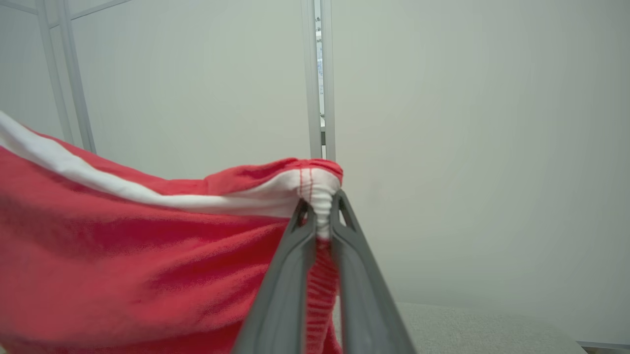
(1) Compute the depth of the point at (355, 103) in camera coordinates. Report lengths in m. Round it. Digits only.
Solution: 0.73
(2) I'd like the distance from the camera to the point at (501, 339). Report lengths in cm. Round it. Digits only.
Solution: 43
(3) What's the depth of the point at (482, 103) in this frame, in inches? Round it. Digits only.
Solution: 25
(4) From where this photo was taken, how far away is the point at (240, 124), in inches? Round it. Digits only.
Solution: 33
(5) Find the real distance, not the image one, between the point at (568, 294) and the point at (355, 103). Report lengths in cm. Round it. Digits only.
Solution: 85
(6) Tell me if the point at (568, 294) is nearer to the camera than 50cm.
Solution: no
